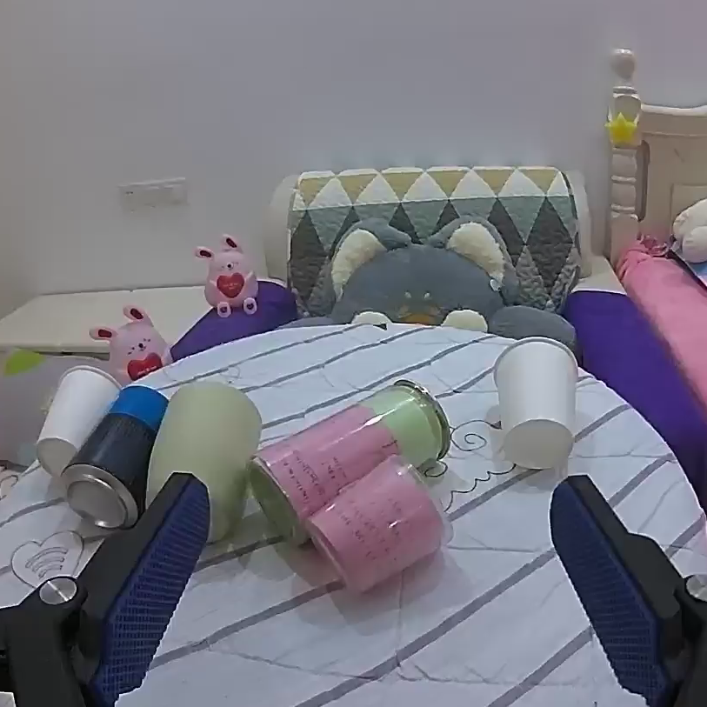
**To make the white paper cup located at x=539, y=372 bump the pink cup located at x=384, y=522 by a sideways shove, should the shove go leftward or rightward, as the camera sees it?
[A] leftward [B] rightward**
A

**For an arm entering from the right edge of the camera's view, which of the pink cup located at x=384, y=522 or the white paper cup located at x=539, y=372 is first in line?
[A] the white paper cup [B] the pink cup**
A

